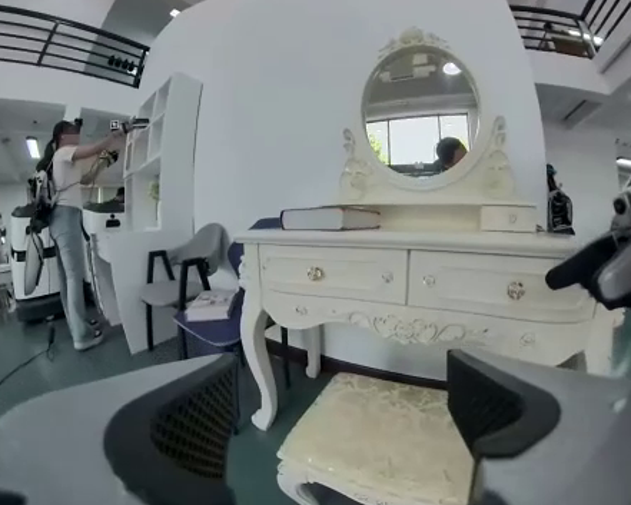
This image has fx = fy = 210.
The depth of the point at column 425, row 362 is 79.9 centimetres.
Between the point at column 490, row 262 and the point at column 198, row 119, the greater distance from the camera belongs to the point at column 198, row 119.
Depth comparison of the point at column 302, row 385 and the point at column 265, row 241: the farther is the point at column 302, row 385.
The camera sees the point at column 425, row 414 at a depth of 32.3 centimetres.
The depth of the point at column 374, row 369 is 92.7 centimetres.
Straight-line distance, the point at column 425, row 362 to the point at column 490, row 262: 70.4 centimetres.
